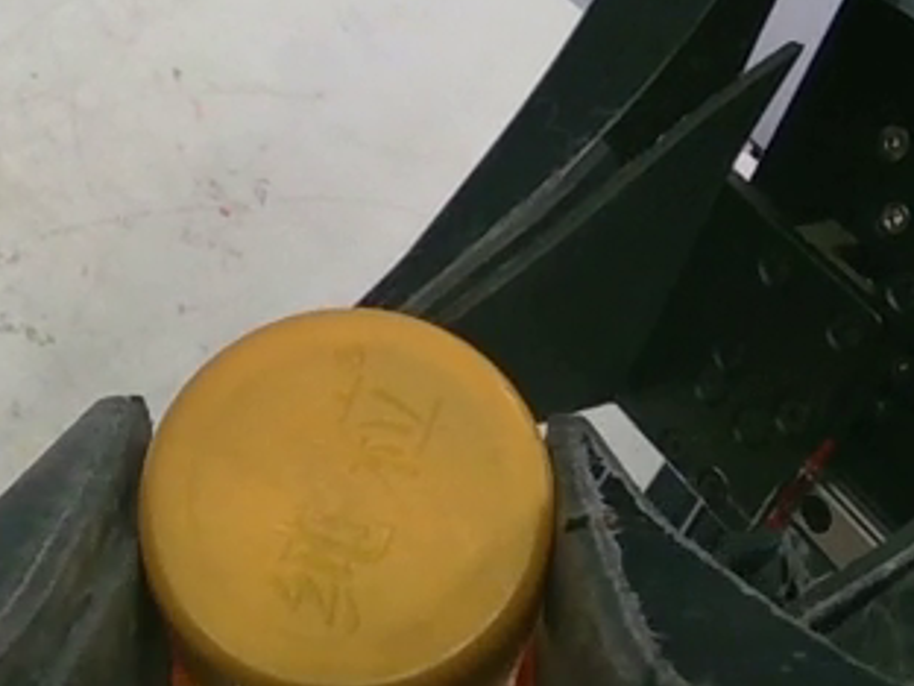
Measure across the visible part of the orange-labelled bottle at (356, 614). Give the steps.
Physical size: about 2.5 cm
Edges: (165, 614), (534, 614)
Apparent size = 534 - 165 = 369 px
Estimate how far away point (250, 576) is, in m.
0.093
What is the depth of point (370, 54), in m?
0.626
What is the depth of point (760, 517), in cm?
20.3
